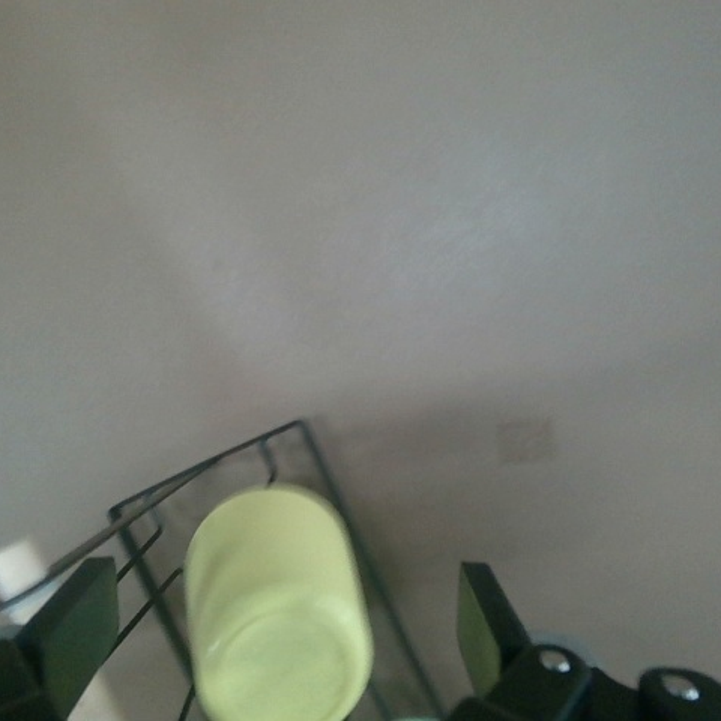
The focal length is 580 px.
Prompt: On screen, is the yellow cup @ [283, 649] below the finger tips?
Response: yes

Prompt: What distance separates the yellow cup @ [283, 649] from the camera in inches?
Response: 7.2

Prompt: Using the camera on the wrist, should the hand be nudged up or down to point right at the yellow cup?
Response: down

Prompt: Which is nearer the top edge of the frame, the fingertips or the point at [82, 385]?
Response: the point at [82, 385]

